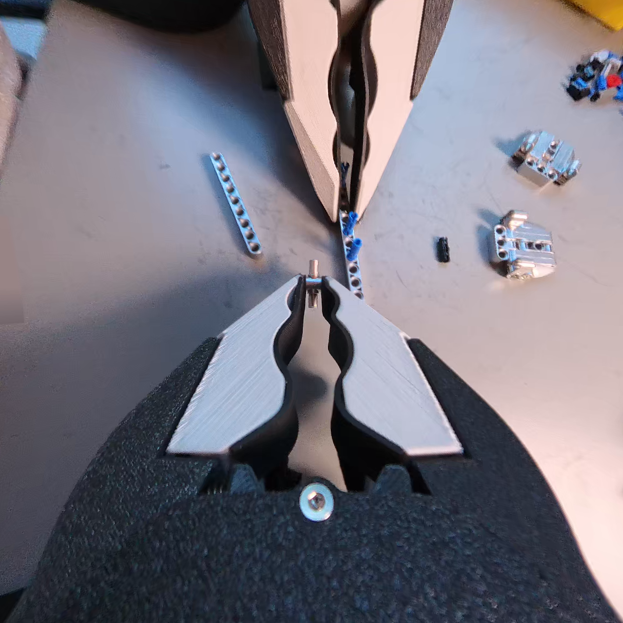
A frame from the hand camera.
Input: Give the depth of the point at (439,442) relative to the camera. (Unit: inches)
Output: Looks like 2.6 inches.
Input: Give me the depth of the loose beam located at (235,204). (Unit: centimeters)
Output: It's 18.0 centimeters away.
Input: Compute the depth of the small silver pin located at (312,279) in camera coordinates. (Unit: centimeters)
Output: Depth: 14.2 centimeters.
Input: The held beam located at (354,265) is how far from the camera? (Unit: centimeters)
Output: The depth is 16.9 centimeters.
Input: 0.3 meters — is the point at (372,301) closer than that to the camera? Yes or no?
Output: Yes
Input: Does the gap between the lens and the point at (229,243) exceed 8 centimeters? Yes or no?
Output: Yes
